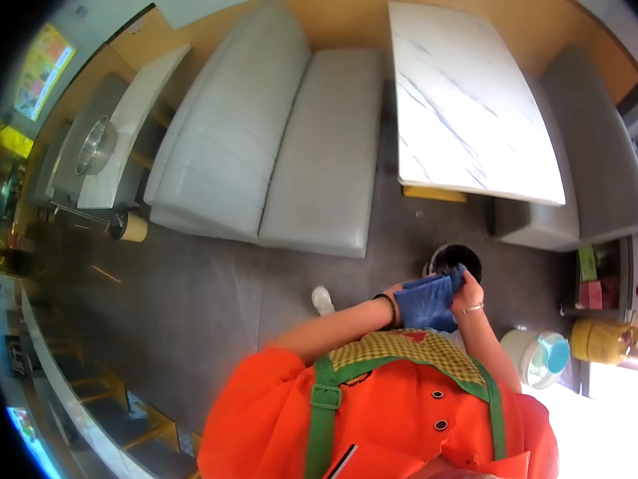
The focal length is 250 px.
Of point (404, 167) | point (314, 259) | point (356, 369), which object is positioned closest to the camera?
point (356, 369)

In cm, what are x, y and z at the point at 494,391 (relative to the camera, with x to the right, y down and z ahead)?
(18.8, 16.8, 17.6)

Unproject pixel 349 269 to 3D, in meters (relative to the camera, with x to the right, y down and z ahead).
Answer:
(0.157, 0.154, 1.258)

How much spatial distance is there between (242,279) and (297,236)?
1.971 ft

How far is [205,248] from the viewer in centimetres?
148.7

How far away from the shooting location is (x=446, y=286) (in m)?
0.418

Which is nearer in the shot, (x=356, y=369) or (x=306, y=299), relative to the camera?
(x=356, y=369)

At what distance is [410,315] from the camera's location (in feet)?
1.296

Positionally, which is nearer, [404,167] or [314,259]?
[404,167]

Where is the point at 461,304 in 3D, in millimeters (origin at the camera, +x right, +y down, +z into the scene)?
(271, 124, 398)

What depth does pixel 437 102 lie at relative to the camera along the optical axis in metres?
0.633

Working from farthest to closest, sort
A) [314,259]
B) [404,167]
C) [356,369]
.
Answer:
[314,259], [404,167], [356,369]

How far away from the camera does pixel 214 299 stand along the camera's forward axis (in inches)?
58.36

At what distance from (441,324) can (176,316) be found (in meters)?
1.922

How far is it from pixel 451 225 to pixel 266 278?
1063mm

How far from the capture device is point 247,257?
1360 mm

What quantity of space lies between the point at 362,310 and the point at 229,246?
3.846 ft

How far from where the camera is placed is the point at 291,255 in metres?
1.260

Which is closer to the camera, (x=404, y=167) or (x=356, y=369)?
(x=356, y=369)

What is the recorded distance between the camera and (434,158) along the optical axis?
59.8cm

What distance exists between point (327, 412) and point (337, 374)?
4.8cm

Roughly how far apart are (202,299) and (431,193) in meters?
1.580

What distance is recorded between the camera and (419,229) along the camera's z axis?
1255 mm
